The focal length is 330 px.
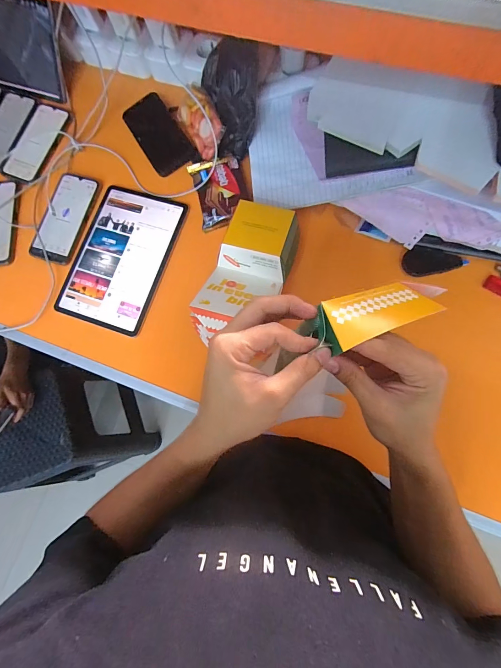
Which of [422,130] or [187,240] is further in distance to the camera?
[187,240]

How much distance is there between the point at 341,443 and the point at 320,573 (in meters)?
0.28

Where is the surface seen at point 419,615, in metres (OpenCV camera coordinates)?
(0.104, 0.173, 0.204)

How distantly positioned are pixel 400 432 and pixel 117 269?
0.51 metres

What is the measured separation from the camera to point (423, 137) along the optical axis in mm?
452

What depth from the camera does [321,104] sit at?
1.597ft

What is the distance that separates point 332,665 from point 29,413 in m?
1.00

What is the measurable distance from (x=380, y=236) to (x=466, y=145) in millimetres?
152

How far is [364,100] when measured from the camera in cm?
46.8

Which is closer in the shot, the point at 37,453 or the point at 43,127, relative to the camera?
the point at 43,127

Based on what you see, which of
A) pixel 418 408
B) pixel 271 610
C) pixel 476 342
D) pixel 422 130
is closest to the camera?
pixel 271 610

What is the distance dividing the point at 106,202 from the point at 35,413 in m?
0.65

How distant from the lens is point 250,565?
205 mm

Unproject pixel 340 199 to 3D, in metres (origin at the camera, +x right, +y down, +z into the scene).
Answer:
(0.143, -0.214, 0.528)

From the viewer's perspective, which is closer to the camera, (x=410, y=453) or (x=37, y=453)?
(x=410, y=453)

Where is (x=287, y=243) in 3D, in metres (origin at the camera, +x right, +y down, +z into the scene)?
(0.055, -0.135, 0.494)

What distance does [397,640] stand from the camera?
0.583ft

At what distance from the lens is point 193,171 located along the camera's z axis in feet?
1.95

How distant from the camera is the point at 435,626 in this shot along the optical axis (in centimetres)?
19.7

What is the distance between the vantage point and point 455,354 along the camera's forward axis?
0.50 meters

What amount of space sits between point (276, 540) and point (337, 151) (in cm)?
50.6

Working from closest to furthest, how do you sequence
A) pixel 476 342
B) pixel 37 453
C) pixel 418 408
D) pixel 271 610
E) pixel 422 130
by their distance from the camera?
pixel 271 610 < pixel 418 408 < pixel 422 130 < pixel 476 342 < pixel 37 453

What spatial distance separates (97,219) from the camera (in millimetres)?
598
